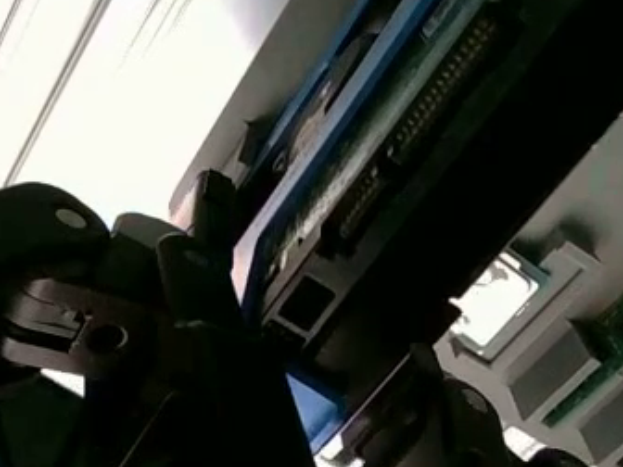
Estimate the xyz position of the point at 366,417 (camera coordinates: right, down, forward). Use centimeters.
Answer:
(0.9, 3.2, 12.7)

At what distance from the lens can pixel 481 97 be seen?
0.330 ft

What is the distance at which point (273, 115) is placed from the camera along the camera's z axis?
26.1 cm

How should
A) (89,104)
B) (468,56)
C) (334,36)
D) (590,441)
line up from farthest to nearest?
(590,441) > (89,104) > (334,36) > (468,56)

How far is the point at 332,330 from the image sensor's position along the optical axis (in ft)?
0.37

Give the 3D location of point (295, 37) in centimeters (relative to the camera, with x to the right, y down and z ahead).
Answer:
(-0.6, -6.3, 24.6)

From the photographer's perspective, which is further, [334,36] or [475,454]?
[334,36]

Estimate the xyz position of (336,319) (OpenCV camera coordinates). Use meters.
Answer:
(0.004, 0.013, 0.113)

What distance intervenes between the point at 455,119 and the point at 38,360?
6.7 centimetres

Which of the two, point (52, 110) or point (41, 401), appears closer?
point (52, 110)

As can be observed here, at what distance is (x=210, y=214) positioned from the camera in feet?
0.46

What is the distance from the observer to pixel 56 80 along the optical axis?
0.26 meters

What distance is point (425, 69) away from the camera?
0.11 m

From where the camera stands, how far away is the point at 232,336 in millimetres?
97

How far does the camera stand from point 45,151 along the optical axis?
0.871 feet

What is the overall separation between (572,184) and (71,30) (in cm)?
17.7

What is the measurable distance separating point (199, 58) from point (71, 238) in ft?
0.53

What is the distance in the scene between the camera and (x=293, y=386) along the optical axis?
0.365 ft

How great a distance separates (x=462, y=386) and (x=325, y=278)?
3.4cm

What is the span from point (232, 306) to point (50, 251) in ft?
0.09

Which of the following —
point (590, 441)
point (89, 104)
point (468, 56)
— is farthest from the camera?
point (590, 441)

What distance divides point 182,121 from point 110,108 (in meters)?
0.03

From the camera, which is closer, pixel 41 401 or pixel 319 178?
pixel 319 178
